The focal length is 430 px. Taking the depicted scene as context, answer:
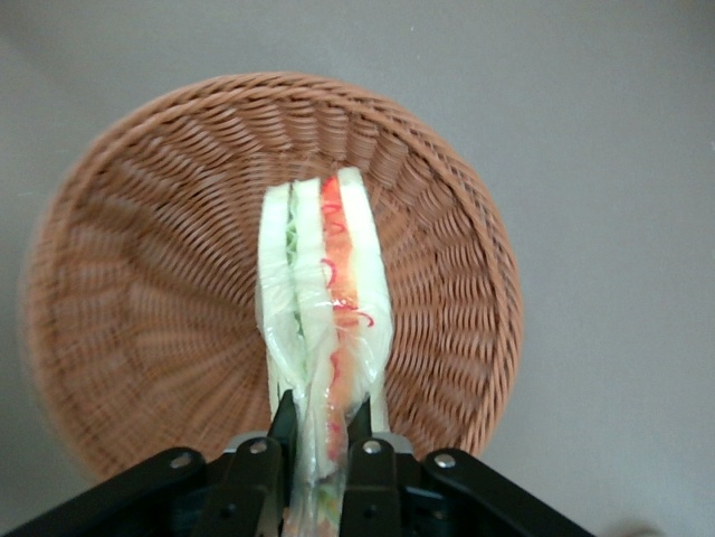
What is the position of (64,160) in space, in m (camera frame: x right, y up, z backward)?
(-0.201, 0.077, -0.291)

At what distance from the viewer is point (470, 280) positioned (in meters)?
0.274

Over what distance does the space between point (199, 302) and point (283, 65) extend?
17.0 cm

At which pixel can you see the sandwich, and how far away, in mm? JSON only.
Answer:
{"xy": [322, 324], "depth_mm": 175}

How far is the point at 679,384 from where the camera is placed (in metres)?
0.333

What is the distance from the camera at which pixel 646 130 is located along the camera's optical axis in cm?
31.0

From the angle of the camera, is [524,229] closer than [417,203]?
No

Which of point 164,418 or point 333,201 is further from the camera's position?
point 164,418

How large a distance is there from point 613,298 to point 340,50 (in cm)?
26.7

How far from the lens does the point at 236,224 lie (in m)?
0.289

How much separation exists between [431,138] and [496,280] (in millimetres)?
90

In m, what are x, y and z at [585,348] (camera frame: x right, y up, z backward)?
(0.170, -0.056, -0.326)

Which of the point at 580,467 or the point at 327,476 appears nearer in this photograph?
the point at 327,476

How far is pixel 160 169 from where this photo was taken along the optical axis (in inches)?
10.48

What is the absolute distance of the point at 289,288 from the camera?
0.612 feet

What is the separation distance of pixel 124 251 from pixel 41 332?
0.217 feet

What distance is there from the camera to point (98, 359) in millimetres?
278

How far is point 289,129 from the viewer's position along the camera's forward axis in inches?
10.53
